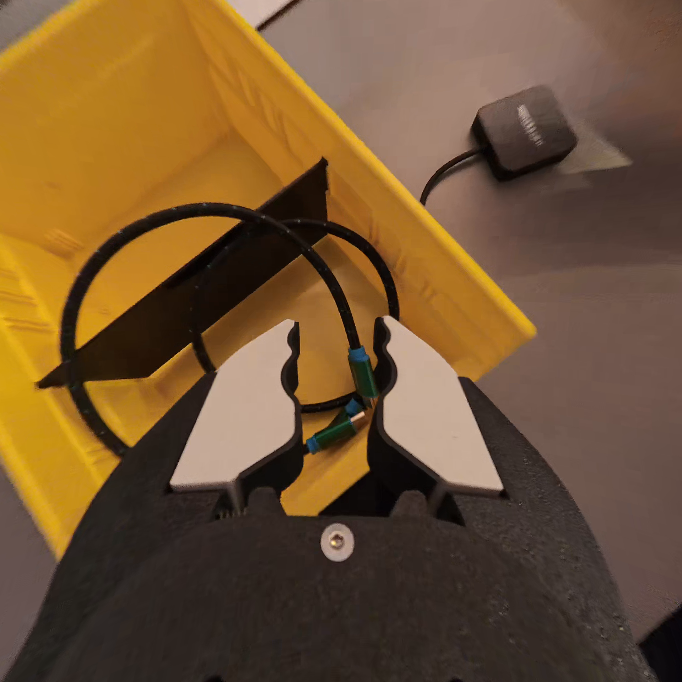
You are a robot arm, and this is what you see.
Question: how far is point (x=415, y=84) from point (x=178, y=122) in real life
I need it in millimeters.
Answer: Close to 199mm.

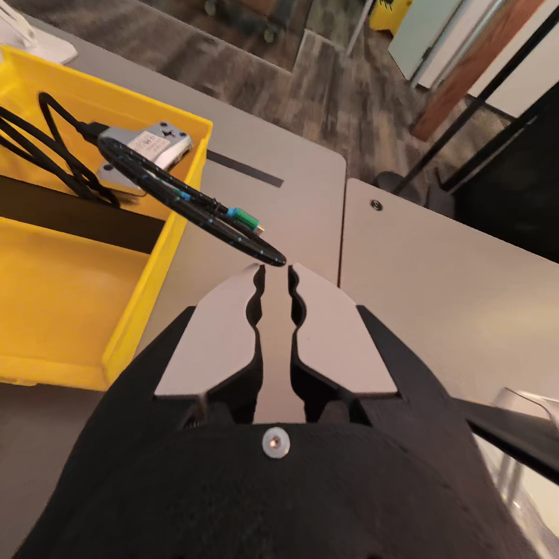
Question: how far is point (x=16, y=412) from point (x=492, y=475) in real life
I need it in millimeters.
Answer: Close to 544mm.

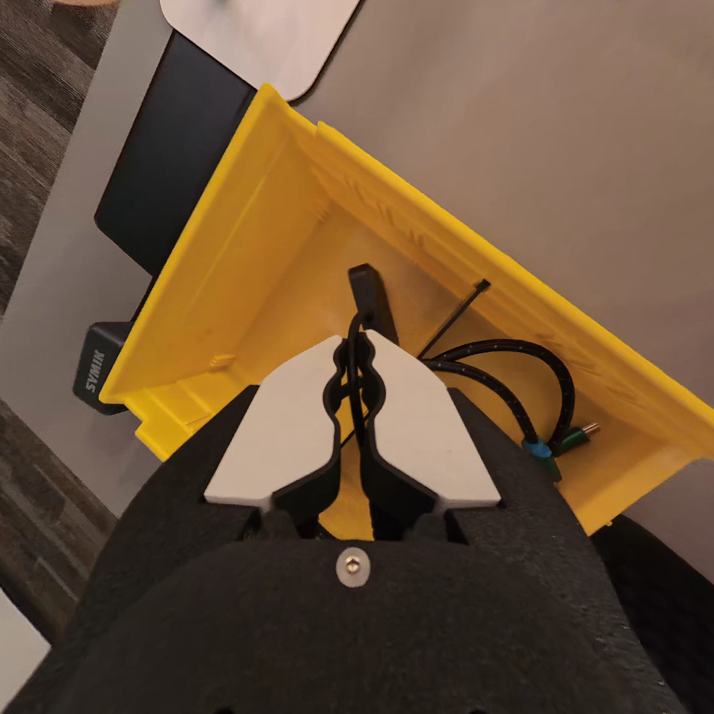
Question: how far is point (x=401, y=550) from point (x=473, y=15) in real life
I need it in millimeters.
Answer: Close to 314mm.

